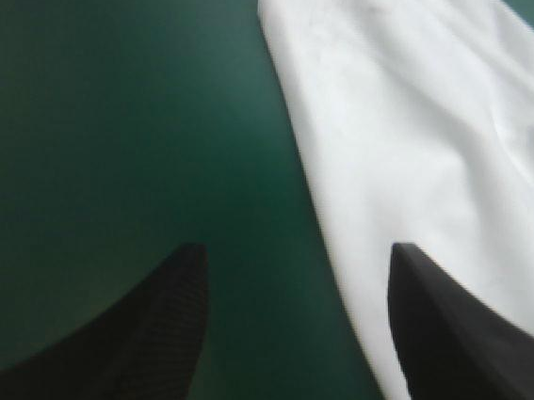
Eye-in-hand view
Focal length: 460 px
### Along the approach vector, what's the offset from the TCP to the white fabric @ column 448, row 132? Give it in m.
0.092 metres.

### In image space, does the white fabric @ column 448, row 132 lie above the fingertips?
Yes.

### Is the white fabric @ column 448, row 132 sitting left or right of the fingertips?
Right.

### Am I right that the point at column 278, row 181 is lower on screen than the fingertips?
No.

